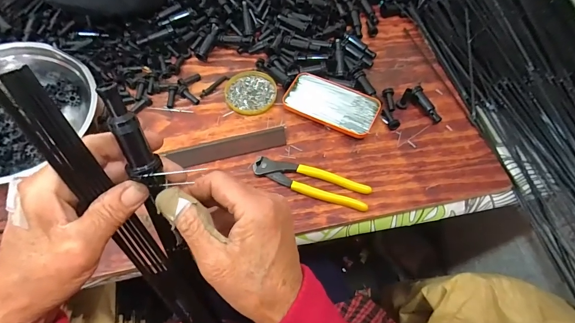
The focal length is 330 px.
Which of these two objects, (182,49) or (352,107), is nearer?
(352,107)

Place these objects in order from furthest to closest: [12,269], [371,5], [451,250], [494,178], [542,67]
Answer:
[451,250], [371,5], [542,67], [494,178], [12,269]

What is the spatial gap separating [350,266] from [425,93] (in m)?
0.781

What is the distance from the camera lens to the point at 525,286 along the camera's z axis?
588 mm

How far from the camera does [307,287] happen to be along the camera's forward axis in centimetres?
23.9

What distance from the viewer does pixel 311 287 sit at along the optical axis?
9.63 inches

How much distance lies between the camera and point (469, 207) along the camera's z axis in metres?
0.486

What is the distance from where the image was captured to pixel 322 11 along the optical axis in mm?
618

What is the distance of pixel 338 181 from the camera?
0.464 m

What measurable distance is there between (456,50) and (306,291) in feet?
1.739

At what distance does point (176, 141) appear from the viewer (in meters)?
0.503

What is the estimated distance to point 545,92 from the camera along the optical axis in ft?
1.710

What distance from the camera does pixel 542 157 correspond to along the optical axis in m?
0.498

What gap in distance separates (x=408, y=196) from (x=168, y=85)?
1.357 feet

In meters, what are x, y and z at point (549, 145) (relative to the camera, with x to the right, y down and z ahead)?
(0.401, -0.024, 0.503)

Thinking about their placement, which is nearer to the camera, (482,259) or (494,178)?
(494,178)

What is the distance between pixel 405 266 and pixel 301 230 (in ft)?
2.824

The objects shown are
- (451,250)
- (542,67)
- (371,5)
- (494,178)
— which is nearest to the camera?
(494,178)

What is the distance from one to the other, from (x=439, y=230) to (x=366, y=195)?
792mm

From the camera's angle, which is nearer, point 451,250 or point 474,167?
point 474,167

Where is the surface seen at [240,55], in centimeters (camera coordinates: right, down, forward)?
(-8.6, -19.4, 60.1)

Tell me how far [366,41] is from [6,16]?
26.28 inches

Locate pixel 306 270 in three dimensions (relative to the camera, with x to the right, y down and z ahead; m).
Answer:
(0.015, 0.087, 0.260)
